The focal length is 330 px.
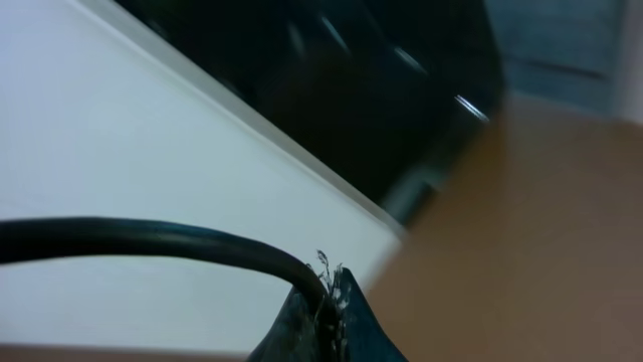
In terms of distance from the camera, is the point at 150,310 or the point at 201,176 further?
the point at 150,310

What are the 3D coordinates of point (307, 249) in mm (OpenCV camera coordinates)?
(-18, 123, 571)

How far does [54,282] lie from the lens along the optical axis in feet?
1.176

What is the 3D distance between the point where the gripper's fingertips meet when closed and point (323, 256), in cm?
51.9

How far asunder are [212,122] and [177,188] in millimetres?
90

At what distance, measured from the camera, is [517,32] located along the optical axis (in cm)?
142.3

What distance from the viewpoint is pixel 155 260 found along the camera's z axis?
0.416 m

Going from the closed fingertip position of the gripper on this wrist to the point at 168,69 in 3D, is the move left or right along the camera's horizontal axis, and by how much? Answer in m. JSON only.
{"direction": "left", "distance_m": 0.156}

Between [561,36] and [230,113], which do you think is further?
[561,36]

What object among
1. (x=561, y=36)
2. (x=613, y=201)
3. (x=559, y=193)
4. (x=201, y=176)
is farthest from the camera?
(x=561, y=36)

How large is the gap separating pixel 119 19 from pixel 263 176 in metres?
0.237

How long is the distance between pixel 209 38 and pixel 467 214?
59.5 cm

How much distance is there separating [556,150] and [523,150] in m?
0.054

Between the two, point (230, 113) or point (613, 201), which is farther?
point (613, 201)

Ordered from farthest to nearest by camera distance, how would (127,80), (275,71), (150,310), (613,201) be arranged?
1. (275,71)
2. (613,201)
3. (150,310)
4. (127,80)

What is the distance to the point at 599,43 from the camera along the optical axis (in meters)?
1.277

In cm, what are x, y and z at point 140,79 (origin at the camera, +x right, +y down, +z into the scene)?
(-17.7, -9.9, 32.1)

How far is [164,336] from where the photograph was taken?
1.577ft

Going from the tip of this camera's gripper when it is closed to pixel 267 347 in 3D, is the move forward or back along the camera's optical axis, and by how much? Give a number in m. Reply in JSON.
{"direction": "back", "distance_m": 0.036}

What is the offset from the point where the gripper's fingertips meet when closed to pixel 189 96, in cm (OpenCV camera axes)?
(-14.0, -12.6, 25.9)

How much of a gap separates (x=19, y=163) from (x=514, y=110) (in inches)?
32.31

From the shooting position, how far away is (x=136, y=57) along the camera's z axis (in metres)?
0.314

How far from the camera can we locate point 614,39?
1.242 m

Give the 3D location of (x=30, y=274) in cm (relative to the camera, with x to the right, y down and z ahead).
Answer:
(-30.4, 10.0, 34.1)

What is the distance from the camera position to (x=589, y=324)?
1.665 feet

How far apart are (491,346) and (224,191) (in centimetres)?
53.1

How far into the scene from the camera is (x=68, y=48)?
281 mm
